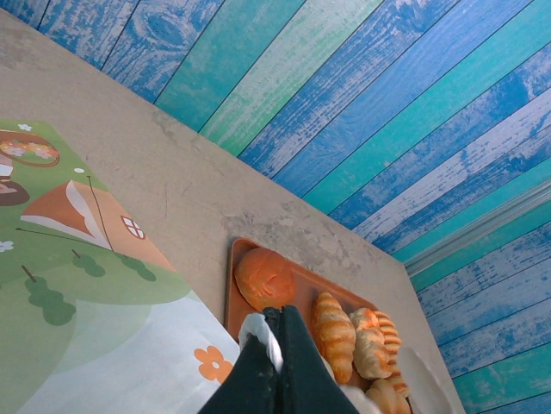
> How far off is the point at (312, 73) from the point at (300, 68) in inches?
1.0
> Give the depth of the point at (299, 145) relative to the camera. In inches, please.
27.4
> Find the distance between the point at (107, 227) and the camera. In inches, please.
8.3
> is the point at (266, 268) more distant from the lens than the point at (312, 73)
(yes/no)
No
